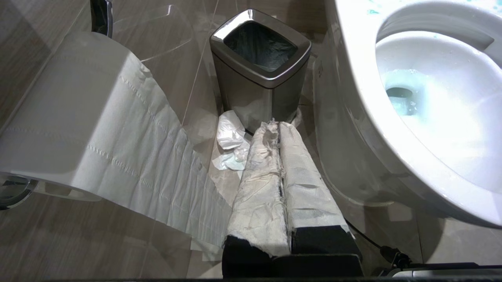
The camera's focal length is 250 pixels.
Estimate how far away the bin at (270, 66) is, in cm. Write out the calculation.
Real size ≈ 25.0 cm
Edges: (217, 78), (308, 58)
Size in the image = √((308 - 217)² + (78 - 58)²) = 93 px
Distance from the camera = focal length · real size / size in the image = 250 · 25.0 / 93 = 67.2 cm
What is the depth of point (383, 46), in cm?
51.7
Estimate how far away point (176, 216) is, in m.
0.277
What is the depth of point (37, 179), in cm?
13.3
